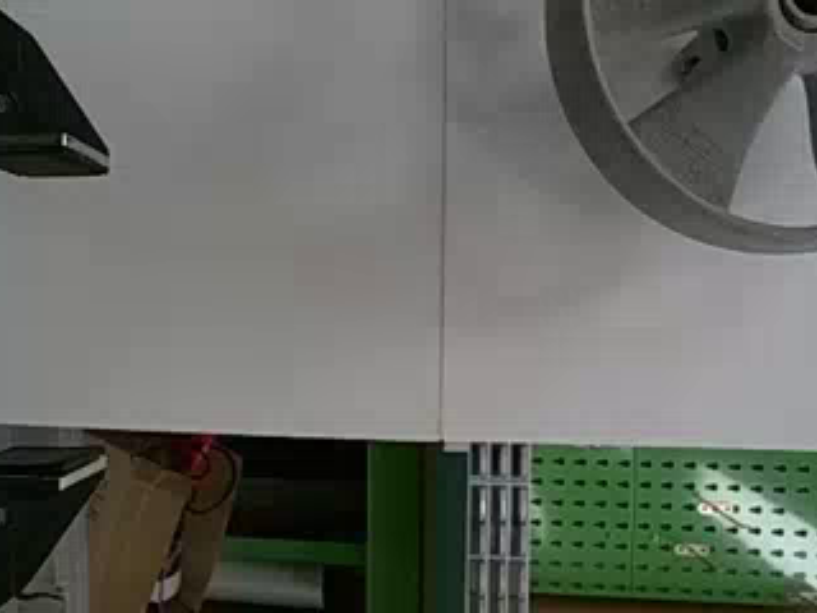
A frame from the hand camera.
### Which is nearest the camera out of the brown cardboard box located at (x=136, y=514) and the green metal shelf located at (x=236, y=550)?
brown cardboard box

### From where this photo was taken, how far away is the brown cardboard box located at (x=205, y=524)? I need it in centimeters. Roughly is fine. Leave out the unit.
95

